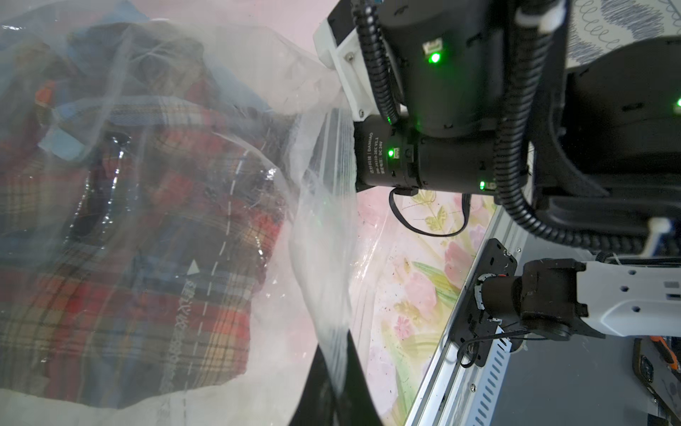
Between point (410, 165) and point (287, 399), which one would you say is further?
point (287, 399)

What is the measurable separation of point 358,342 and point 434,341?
0.126m

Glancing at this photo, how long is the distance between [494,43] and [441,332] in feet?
1.241

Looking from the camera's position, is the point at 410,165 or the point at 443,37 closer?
the point at 443,37

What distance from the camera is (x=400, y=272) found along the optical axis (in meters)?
0.365

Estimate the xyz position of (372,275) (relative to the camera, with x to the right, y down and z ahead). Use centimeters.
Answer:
(5.2, 9.3, 34.8)

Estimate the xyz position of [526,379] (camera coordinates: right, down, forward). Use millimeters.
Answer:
(317, 269, 398)

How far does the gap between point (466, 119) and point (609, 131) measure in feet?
0.194

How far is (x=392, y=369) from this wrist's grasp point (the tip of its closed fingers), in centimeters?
29.0

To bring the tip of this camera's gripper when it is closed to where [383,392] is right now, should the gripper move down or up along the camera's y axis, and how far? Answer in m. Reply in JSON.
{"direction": "down", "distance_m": 0.179}

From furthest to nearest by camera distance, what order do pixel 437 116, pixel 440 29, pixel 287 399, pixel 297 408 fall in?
1. pixel 287 399
2. pixel 437 116
3. pixel 440 29
4. pixel 297 408

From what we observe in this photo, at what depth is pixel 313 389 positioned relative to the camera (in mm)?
66

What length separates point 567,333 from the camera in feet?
0.893

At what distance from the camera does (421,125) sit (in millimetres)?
126

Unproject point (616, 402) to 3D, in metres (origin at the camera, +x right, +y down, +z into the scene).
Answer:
(0.538, 0.350, 0.457)

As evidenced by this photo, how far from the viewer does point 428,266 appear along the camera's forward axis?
386 mm

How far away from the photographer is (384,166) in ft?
0.566

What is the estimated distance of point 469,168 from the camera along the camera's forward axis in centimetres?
13.8

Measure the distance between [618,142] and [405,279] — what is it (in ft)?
0.969

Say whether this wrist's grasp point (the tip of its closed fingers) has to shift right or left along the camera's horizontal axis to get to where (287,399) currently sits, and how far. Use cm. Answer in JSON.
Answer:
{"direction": "left", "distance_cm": 5.5}

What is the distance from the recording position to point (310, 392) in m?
0.065

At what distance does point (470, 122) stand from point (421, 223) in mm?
304

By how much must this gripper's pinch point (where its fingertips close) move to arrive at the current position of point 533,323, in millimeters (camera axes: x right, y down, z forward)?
(243, 83, 198)

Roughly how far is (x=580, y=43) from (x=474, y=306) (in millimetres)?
418

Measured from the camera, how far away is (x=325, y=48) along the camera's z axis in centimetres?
17.0

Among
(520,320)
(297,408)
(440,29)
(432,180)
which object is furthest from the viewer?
(520,320)

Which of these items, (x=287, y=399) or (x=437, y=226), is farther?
(x=437, y=226)
